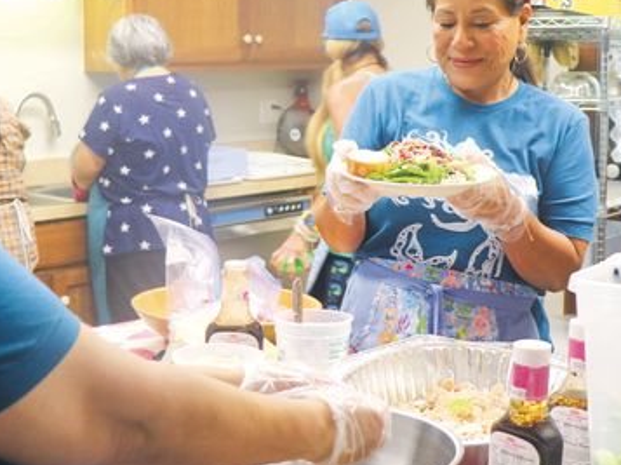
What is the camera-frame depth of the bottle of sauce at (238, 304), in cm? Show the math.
Opposite edges: (237, 260), (237, 342)
Real span across the line of sight ≈ 12.6 cm
Apparent span = 342 - 260 = 82 px
Focal length ≈ 1020 px
Depth = focal length × real span / apparent span = 1020 × 12.6 / 82 = 156.7 cm
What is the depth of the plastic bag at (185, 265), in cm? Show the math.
Opposite edges: (168, 219), (188, 314)
Real span across the line of sight ≈ 17.0 cm
Apparent span = √((188 - 168)² + (314 - 219)²) = 97 px
Depth = focal length × real span / apparent span = 1020 × 17.0 / 97 = 178.8 cm
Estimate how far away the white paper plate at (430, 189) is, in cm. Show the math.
Opposite edges: (350, 179), (496, 173)
Real span across the line of sight ≈ 24.2 cm
Apparent span = √((496 - 350)² + (179 - 173)²) = 146 px
Depth = focal length × real span / apparent span = 1020 × 24.2 / 146 = 169.1 cm
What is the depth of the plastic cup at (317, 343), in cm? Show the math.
Opposite edges: (275, 330), (351, 330)
Real span across the line of sight ≈ 10.9 cm
Apparent span = 351 - 275 = 76 px
Depth = focal length × real span / apparent span = 1020 × 10.9 / 76 = 146.3 cm
